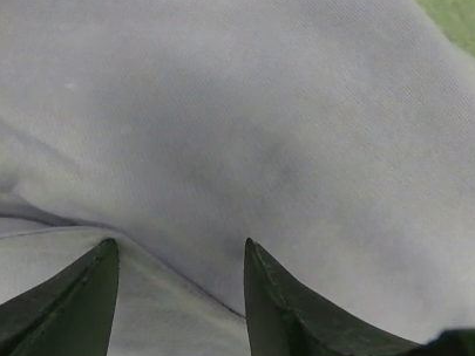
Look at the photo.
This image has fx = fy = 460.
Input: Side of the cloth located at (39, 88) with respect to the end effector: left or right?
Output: left
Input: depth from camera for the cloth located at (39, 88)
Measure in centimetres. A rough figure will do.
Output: 13cm
